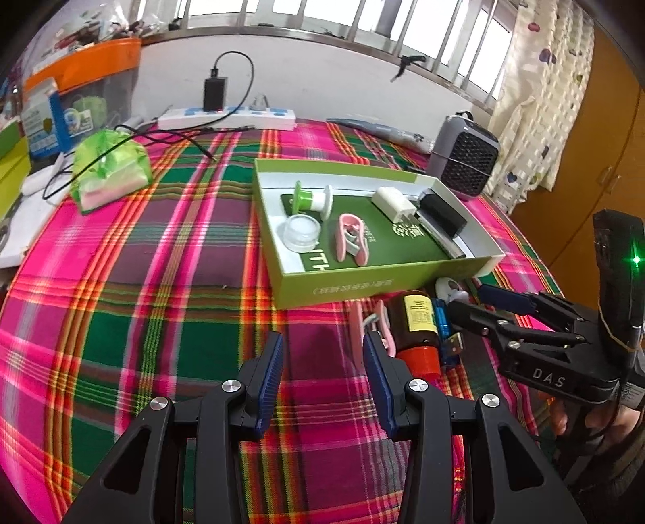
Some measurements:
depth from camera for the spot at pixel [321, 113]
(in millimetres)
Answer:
557 mm
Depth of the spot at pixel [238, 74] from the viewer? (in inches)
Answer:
16.8 in
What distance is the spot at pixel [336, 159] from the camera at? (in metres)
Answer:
0.324 m
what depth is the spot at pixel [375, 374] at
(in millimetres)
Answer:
92 mm
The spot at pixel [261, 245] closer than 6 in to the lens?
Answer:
nope
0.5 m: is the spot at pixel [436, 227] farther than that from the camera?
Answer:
nope
